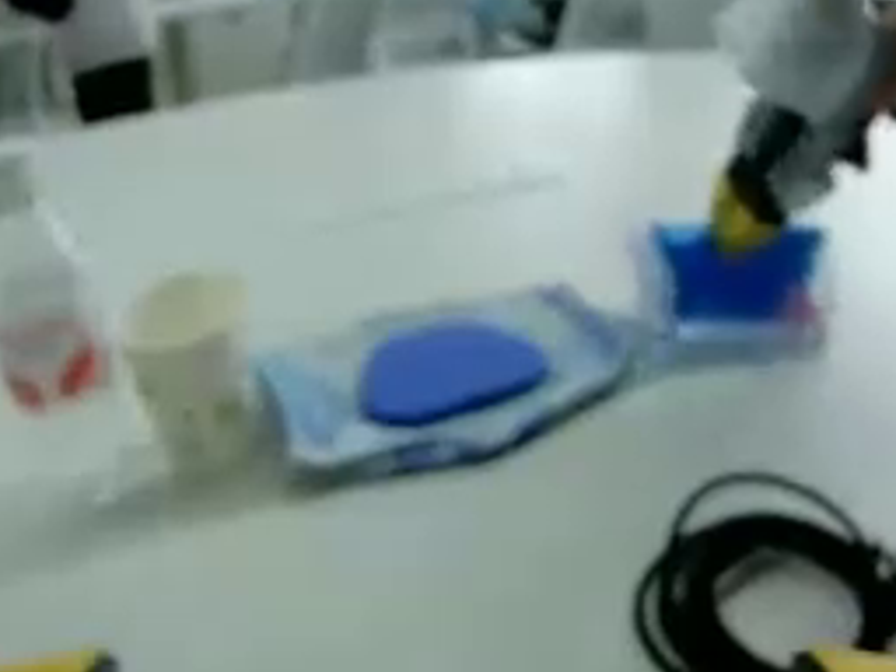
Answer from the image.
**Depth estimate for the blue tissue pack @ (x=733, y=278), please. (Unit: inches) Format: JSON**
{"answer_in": 17.5}

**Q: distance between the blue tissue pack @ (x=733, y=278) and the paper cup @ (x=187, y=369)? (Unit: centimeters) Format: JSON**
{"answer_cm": 32.8}

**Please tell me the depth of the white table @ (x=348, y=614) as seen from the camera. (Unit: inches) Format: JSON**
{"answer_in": 11.3}

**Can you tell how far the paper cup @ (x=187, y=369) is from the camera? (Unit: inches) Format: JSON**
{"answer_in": 12.6}

